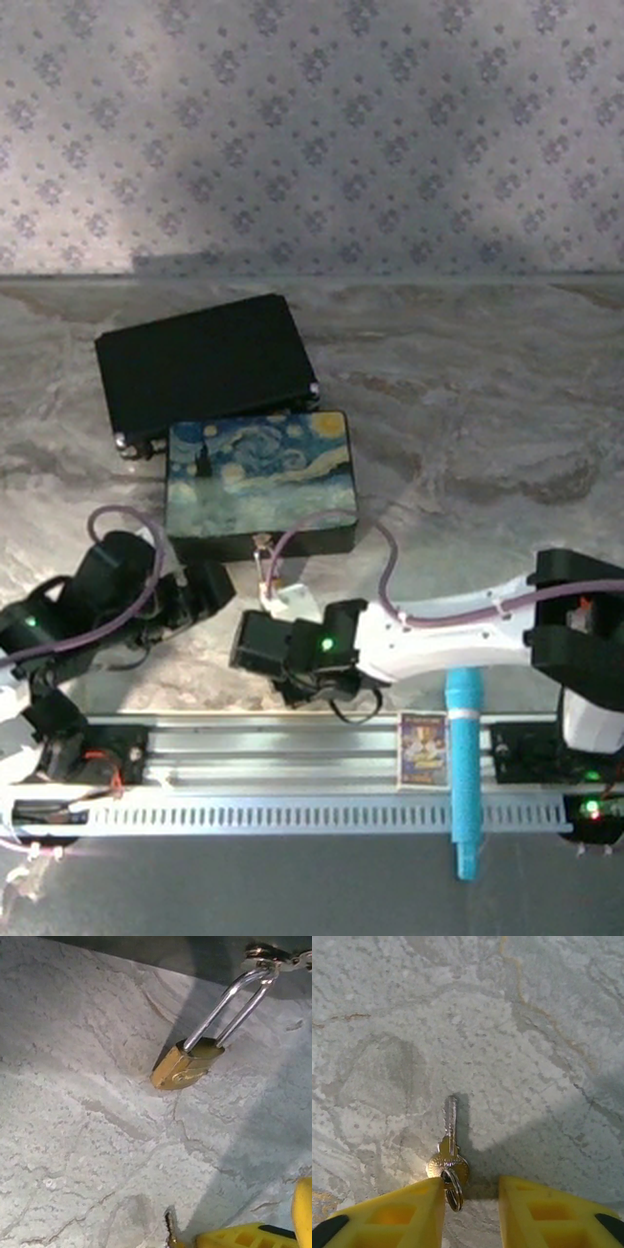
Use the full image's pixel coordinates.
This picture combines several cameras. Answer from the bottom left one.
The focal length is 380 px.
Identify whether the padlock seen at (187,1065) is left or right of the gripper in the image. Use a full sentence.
Relative to the gripper, the padlock seen at (187,1065) is on the right.

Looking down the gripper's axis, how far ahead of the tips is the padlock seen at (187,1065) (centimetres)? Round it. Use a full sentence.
The forward distance from the fingertips along the gripper's axis to the padlock seen at (187,1065) is 8 centimetres.

